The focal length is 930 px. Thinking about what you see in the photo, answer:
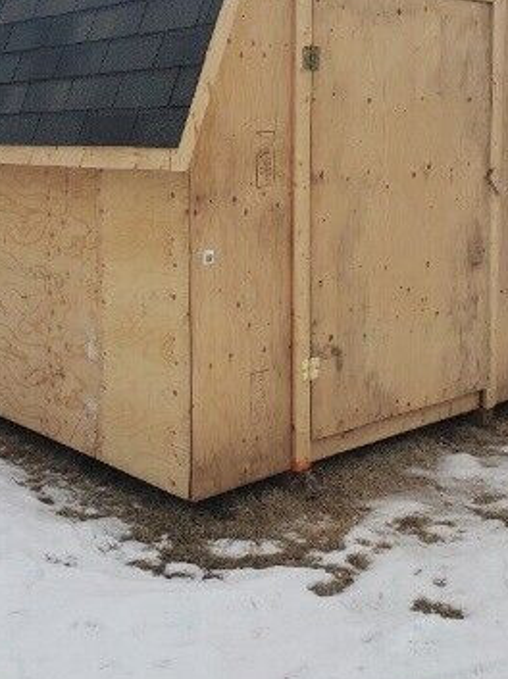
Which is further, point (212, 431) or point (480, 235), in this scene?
point (480, 235)

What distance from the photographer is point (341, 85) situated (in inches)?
188

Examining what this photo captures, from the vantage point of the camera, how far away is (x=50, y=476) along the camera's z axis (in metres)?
5.08

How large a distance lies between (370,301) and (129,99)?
1874mm

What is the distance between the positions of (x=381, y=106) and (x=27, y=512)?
2785mm

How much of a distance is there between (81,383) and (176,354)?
870 mm

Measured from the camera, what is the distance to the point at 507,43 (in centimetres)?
570

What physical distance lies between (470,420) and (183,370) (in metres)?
2.49

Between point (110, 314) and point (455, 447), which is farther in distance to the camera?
point (455, 447)

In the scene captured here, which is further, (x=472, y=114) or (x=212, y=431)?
(x=472, y=114)

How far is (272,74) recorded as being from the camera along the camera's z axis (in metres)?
4.42

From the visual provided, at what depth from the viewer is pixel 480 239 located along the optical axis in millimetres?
5784

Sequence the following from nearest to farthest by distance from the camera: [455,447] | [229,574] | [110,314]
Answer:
1. [229,574]
2. [110,314]
3. [455,447]

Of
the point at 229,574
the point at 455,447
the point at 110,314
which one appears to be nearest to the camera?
the point at 229,574

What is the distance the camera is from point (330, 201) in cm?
486

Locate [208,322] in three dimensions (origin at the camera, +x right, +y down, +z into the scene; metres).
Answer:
(-0.21, -0.08, 4.39)

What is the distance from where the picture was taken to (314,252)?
4.83 m

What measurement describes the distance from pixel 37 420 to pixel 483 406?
110 inches

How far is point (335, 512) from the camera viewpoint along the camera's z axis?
4.67 m

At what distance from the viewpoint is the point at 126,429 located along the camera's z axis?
4.76 meters

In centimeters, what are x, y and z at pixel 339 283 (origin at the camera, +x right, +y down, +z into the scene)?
(45, -30, 500)

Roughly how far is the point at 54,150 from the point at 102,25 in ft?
2.15

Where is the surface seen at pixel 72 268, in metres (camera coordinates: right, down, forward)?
(-0.98, -0.38, 4.96)
